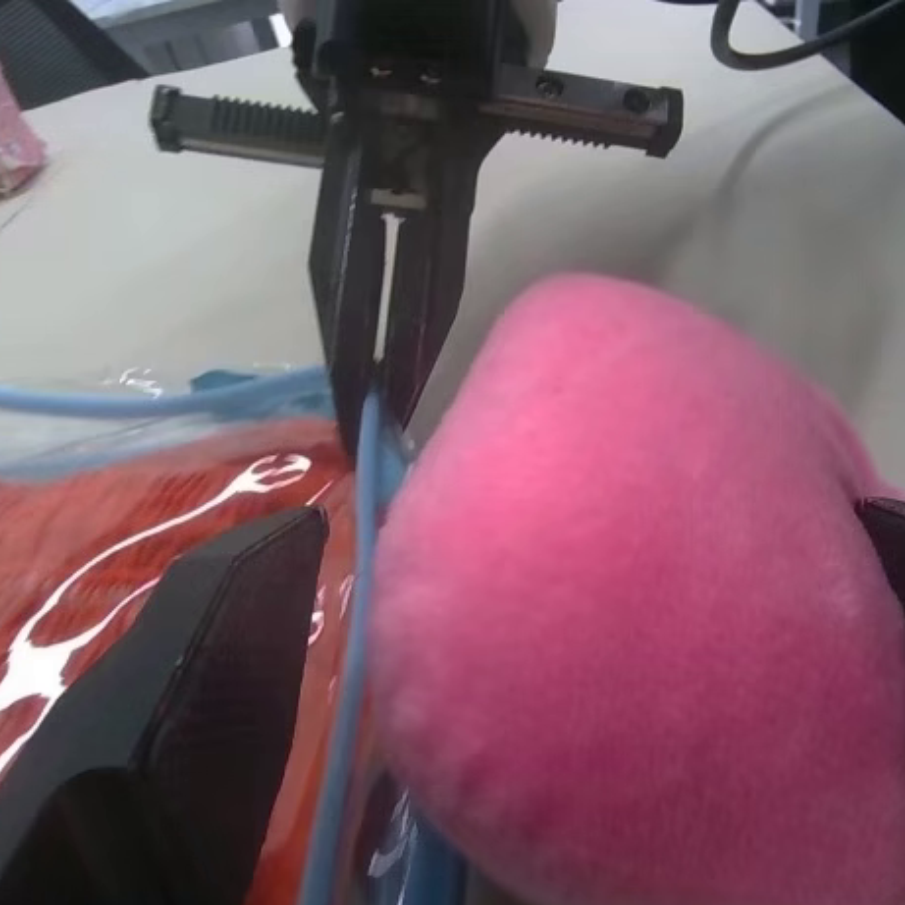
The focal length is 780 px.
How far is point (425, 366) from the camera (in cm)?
17.0
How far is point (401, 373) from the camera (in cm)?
16.9
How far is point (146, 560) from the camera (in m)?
0.141
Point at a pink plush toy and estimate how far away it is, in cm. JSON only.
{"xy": [646, 682], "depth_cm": 6.8}
